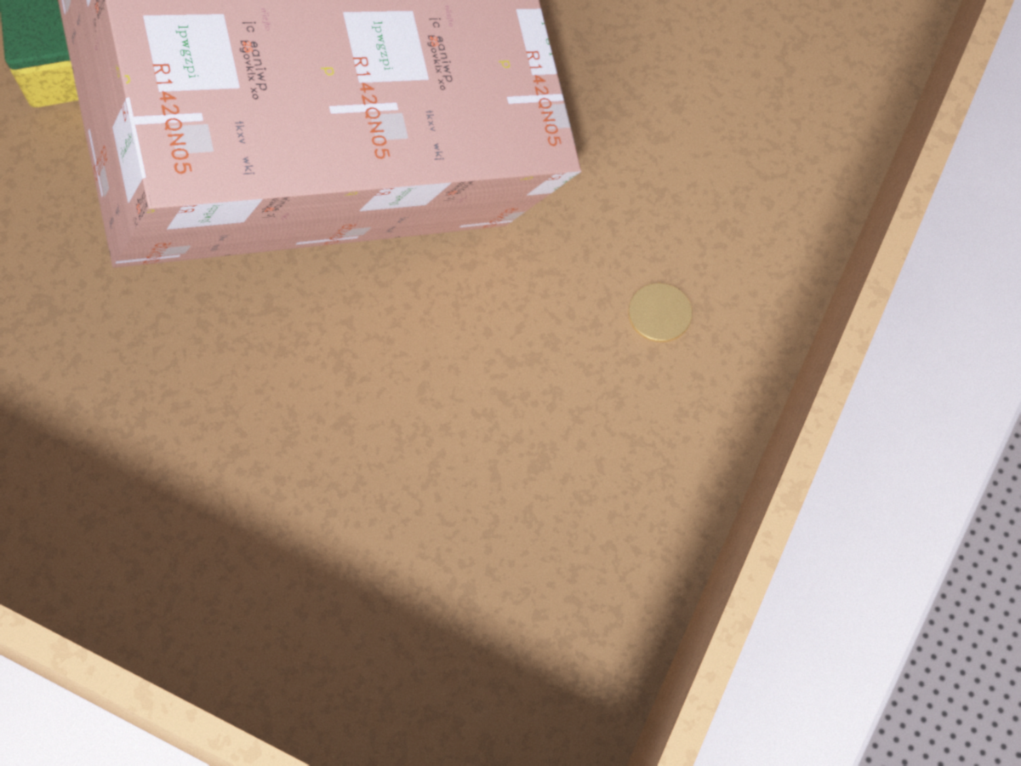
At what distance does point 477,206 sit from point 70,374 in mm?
167

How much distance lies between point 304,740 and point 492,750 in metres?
0.064

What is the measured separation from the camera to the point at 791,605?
469 millimetres

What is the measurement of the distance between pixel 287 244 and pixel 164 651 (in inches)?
5.88

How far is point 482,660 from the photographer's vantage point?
457 millimetres

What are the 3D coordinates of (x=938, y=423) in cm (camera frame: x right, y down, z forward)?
(16.2, 1.5, 49.6)

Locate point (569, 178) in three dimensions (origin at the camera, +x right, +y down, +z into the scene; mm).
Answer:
(21, -74, 475)

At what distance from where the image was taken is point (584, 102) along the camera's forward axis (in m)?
0.547

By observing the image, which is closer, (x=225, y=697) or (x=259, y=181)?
(x=259, y=181)

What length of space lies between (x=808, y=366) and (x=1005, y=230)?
14.7cm

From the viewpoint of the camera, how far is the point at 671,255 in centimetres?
52.0

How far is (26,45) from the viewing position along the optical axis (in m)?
0.516

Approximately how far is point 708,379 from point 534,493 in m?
0.080

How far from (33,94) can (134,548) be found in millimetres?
196

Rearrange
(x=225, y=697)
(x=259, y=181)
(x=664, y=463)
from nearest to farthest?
(x=259, y=181) → (x=225, y=697) → (x=664, y=463)

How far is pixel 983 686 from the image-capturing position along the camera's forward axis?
4.202ft

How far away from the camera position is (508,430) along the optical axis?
0.490 meters

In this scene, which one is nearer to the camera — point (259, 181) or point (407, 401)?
point (259, 181)

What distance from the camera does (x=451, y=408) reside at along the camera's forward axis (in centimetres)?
49.3

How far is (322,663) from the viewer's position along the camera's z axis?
456 mm

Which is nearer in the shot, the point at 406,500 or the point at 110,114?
the point at 110,114

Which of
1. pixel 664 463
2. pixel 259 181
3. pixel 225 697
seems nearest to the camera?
pixel 259 181

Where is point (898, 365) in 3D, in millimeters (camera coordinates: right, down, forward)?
(149, -7, 506)
